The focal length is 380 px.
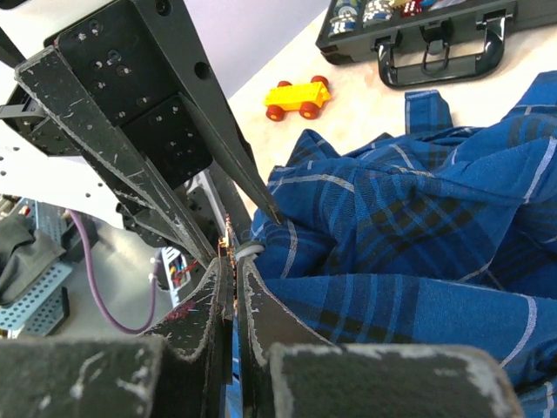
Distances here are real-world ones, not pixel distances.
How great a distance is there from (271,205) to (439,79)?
14.94 inches

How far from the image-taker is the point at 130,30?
0.171m

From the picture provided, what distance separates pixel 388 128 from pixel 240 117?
280 millimetres

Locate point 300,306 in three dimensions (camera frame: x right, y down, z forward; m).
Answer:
(0.009, 0.042, 0.161)

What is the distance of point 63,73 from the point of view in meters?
0.156

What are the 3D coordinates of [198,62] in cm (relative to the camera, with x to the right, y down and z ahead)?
(-3.8, -6.9, 17.4)

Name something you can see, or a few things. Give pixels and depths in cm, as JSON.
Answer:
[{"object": "yellow toy car", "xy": [298, 96], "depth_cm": 56.3}]

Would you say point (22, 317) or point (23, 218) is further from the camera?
point (23, 218)

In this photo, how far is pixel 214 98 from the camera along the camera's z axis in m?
0.176

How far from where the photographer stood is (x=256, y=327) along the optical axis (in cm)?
7.9

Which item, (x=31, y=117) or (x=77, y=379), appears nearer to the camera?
(x=77, y=379)

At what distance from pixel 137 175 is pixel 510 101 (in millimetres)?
410

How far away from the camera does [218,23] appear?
655mm

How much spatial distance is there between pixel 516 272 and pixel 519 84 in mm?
219

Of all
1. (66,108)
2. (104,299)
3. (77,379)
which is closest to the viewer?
(77,379)

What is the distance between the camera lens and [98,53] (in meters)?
0.168

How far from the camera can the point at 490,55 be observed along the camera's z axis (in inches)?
16.87

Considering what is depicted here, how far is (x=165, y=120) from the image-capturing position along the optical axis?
20.3 cm
